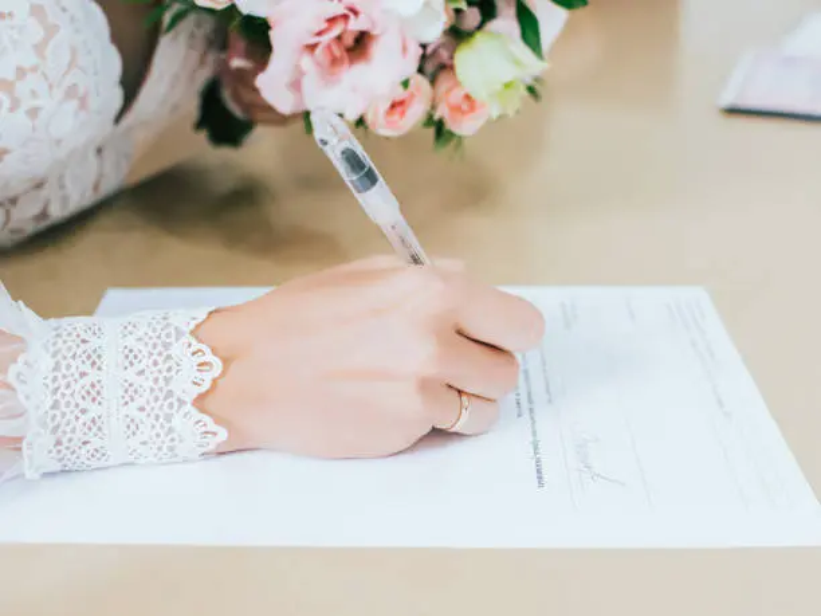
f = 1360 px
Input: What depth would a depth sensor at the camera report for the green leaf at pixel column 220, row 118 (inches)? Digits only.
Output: 27.8
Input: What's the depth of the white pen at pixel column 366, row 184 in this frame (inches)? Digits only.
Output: 19.6
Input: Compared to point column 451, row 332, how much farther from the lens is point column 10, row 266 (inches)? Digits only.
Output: 4.9
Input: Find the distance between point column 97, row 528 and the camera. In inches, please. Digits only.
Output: 17.7
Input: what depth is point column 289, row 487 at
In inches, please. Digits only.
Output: 18.2
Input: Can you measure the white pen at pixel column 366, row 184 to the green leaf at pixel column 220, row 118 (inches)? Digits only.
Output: 9.1
